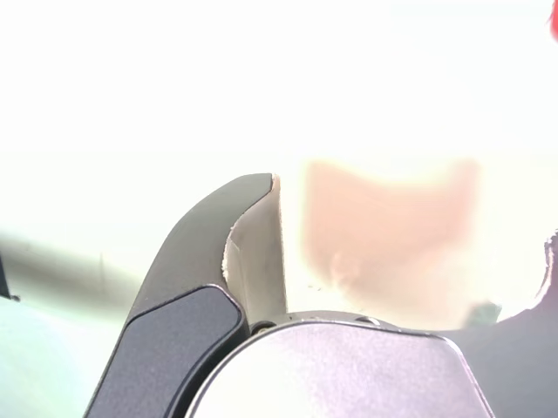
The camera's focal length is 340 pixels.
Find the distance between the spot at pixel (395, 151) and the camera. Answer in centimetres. 18.3 centimetres
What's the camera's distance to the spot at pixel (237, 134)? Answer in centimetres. 19.4 centimetres
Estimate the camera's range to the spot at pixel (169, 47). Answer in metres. 0.174 metres
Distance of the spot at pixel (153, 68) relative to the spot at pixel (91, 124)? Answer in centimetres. 5.8 centimetres
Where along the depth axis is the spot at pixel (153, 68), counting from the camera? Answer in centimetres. 18.1 centimetres
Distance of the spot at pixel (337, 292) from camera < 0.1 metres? no
